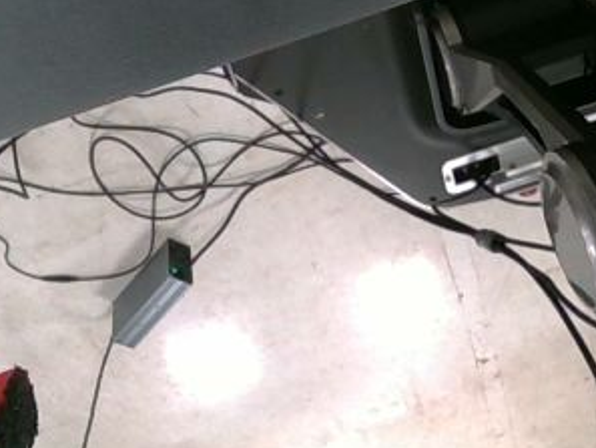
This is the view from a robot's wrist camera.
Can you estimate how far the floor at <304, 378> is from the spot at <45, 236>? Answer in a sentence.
My estimate is 0.71 metres.
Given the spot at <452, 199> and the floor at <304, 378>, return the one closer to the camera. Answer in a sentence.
The spot at <452, 199> is nearer the lens.
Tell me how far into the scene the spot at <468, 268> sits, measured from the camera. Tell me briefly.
Close to 1.64 metres.
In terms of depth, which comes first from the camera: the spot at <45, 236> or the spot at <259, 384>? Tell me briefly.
The spot at <45, 236>, by the look of it.
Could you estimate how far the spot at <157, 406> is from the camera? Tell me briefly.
Roughly 1.80 metres.
